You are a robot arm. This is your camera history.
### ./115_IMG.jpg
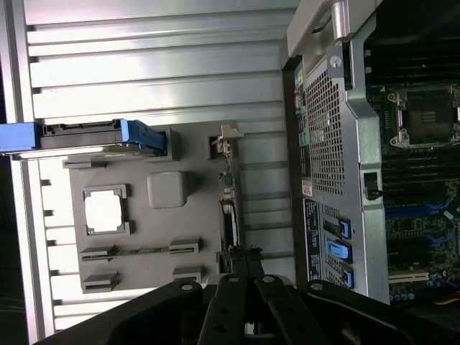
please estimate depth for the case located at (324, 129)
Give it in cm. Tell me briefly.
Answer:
It's about 27.0 cm away.
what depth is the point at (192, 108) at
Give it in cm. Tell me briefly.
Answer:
I'd estimate 36.9 cm.
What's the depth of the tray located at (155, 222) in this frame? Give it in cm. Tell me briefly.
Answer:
About 36.7 cm.
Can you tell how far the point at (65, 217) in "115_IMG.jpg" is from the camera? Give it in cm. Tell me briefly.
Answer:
37.2 cm from the camera.
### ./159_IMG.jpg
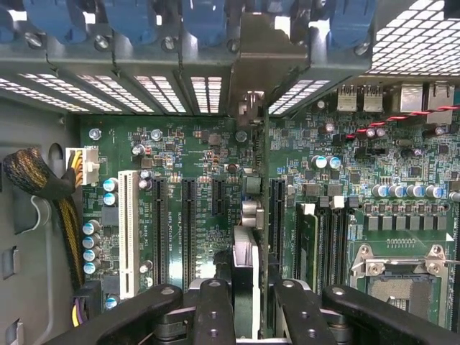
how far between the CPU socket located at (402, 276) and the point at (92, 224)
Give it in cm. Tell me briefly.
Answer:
Roughly 22.8 cm in a straight line.
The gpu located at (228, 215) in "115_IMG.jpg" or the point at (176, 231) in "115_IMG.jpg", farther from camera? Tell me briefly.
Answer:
I'd go with the point at (176, 231) in "115_IMG.jpg".
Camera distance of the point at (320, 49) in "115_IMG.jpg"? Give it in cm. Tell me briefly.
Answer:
Its depth is about 30.6 cm.
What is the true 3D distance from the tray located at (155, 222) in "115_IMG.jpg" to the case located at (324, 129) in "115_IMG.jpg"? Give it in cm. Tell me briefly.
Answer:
23.5 cm
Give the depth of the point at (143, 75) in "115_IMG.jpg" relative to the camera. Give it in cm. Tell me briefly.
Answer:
Roughly 36.7 cm.
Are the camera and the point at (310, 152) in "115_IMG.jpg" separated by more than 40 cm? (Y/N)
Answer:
N
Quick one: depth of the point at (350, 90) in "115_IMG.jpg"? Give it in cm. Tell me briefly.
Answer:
Approximately 21.7 cm.
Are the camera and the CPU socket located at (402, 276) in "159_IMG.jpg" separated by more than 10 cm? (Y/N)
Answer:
Y
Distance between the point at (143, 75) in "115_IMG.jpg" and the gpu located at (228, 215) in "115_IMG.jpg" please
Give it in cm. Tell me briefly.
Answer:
Looks like 21.7 cm.
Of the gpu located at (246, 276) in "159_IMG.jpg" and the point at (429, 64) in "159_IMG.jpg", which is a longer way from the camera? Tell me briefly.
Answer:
The point at (429, 64) in "159_IMG.jpg" is further away.
